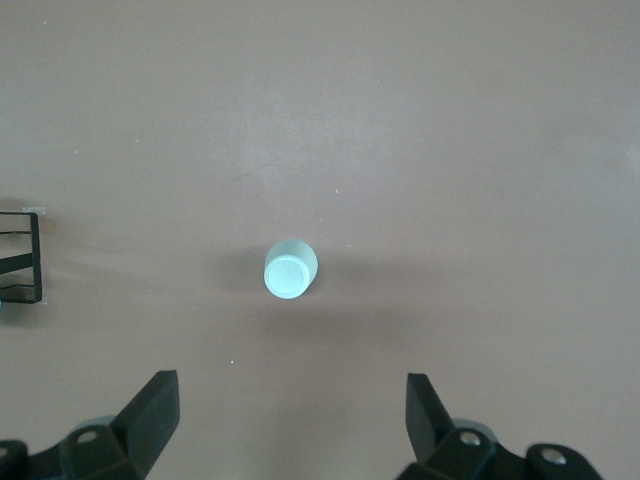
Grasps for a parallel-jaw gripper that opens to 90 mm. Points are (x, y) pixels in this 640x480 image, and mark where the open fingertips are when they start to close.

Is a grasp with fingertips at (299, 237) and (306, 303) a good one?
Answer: Yes

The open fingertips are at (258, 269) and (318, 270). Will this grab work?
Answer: Yes

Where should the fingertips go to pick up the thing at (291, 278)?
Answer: [[260, 260], [318, 278]]

